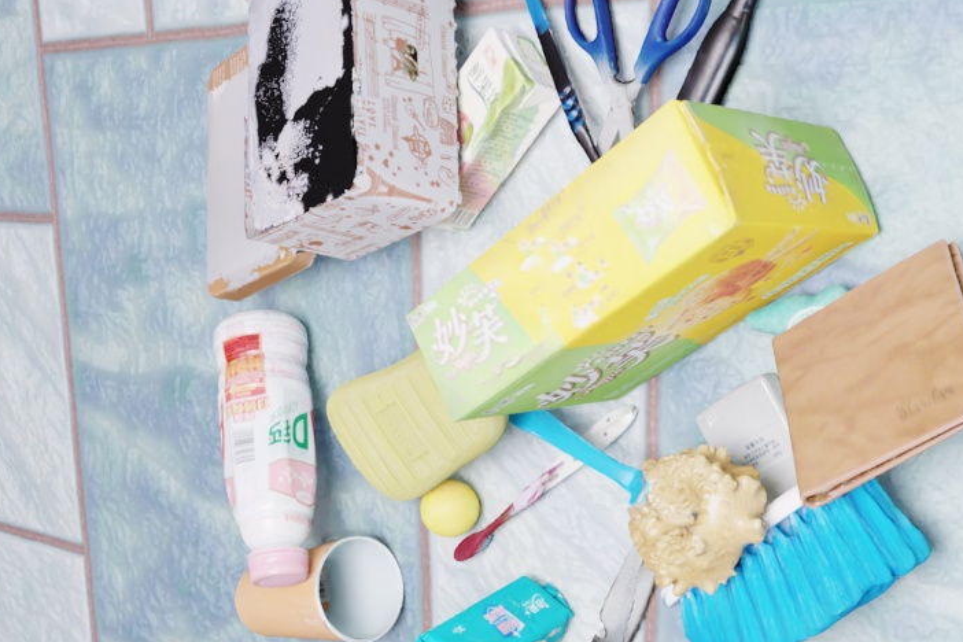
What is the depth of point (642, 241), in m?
0.643
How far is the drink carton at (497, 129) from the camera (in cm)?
79.3
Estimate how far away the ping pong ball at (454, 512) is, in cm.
87.0
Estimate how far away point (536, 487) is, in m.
0.830
